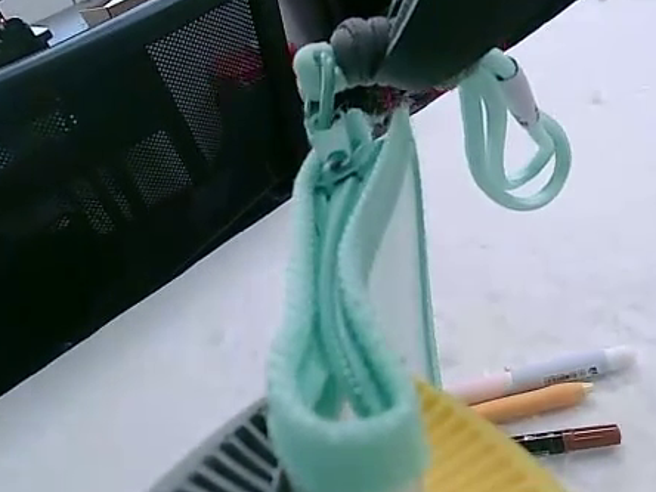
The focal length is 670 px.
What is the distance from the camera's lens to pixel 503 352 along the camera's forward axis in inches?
14.28

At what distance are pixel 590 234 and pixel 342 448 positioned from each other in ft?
1.181

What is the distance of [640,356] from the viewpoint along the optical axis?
32.9 centimetres

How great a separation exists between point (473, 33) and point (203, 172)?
544 millimetres

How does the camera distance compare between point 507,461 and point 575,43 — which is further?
point 575,43

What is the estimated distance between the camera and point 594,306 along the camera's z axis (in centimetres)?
36.6

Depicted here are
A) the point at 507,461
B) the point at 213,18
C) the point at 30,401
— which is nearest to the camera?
the point at 507,461

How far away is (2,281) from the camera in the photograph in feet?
1.964

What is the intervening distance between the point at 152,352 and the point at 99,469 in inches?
3.69

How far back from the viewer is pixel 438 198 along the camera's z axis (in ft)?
1.659

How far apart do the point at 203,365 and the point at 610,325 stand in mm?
256

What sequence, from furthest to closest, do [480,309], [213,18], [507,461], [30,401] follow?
[213,18] > [30,401] > [480,309] > [507,461]

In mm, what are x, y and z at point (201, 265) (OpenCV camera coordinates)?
(-101, 16, 549)

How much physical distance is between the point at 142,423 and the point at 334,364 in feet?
1.120

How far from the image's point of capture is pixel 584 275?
389 millimetres

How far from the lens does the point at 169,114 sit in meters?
0.610

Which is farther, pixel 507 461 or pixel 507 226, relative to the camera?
pixel 507 226

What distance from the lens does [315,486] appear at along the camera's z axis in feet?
0.329

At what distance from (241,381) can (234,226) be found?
329 mm

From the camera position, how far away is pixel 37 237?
590 mm

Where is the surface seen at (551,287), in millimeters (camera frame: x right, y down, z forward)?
(134, 25, 390)

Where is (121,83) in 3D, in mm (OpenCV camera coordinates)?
(-164, -130, 556)

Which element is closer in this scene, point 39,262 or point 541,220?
point 541,220
